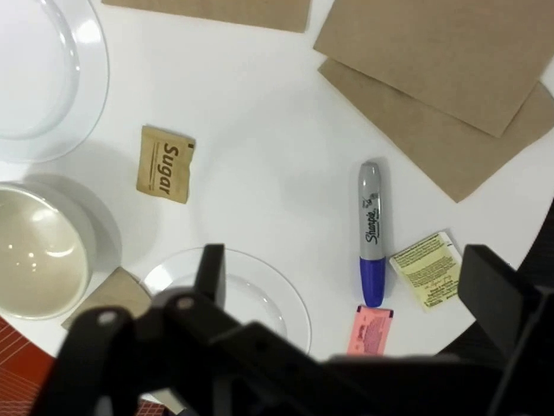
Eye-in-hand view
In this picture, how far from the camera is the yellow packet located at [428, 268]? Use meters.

0.41

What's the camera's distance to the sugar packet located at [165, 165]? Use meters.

0.39

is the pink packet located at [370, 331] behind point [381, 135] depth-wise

Yes

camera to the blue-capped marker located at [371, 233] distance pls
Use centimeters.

39

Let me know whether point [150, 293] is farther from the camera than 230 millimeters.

Yes

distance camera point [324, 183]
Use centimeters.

39

